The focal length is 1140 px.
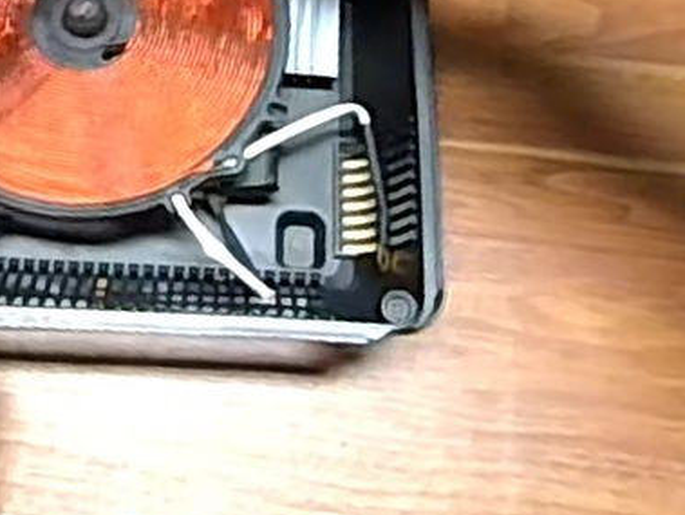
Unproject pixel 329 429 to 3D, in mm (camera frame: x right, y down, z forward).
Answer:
(-6, 67, 470)

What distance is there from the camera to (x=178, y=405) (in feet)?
1.507

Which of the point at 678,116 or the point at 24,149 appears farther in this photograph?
the point at 678,116

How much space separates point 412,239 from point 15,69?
0.168 meters

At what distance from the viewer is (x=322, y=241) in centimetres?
46.9

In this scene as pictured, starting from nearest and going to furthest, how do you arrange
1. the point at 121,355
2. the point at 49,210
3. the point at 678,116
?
the point at 49,210 < the point at 121,355 < the point at 678,116

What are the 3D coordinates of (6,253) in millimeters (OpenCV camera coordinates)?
(-134, -1, 445)

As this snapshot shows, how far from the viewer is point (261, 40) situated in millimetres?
447

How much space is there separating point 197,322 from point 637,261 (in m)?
0.197

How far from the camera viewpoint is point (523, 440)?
481 millimetres

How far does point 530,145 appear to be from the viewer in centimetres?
50.7

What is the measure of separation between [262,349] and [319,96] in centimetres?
10.7

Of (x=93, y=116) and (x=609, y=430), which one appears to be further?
(x=609, y=430)

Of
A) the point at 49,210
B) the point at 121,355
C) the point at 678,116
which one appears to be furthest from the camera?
the point at 678,116

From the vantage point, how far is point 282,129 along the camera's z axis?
1.469 feet

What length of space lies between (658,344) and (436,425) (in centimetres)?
10.0

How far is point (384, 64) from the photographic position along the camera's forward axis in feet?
1.521

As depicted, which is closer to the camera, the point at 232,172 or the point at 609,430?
the point at 232,172

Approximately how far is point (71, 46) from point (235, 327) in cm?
12.9

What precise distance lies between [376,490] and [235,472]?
55 millimetres

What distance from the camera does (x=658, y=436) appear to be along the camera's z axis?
0.493m

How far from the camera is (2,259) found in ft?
1.459

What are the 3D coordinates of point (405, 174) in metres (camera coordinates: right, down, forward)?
(0.024, -0.032, 0.448)
